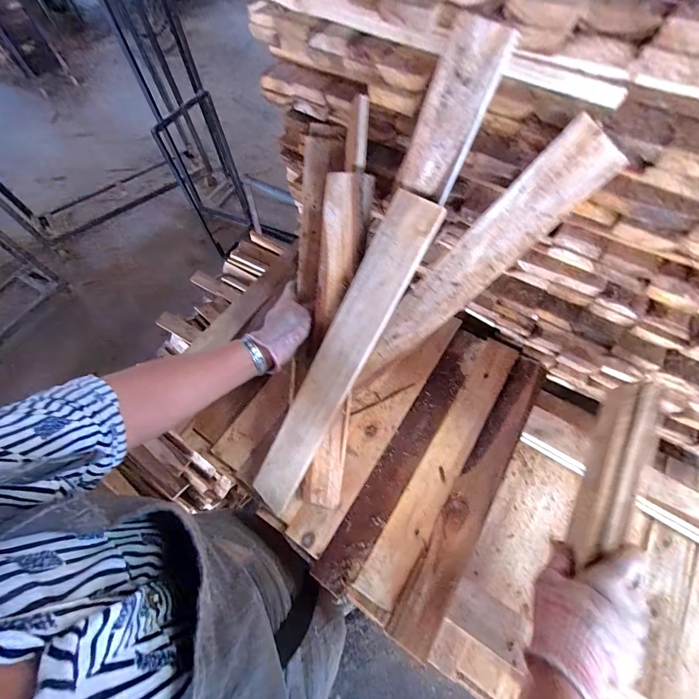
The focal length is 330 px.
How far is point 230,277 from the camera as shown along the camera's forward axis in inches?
59.89

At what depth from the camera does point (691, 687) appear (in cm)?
45.9

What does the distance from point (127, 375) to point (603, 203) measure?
0.579 m

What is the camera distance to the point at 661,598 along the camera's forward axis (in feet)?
1.669

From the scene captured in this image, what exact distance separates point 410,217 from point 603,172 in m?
0.180

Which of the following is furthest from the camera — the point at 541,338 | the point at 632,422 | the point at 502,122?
the point at 541,338

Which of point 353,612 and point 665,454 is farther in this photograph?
point 353,612

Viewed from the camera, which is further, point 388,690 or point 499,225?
point 388,690

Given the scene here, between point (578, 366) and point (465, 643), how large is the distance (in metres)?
0.475

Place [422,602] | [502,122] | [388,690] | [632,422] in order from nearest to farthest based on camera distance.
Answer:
[502,122] → [632,422] → [422,602] → [388,690]

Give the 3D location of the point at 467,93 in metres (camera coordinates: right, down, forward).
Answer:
(0.116, -0.252, 0.323)

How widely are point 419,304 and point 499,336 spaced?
310 mm

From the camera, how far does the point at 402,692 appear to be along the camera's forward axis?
1.042m

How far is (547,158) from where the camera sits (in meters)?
0.316

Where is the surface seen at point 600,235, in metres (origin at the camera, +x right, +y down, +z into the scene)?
(0.317, -0.144, 0.416)

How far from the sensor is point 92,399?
326mm

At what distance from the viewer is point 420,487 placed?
0.528 meters

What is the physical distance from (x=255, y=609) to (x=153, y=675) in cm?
12.4

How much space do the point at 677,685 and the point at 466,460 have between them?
393 millimetres

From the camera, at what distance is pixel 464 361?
0.631 meters

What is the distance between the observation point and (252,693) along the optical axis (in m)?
0.223

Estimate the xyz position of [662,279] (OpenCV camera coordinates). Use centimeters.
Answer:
(37.9, -8.5, 40.2)

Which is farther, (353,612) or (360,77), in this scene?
(353,612)
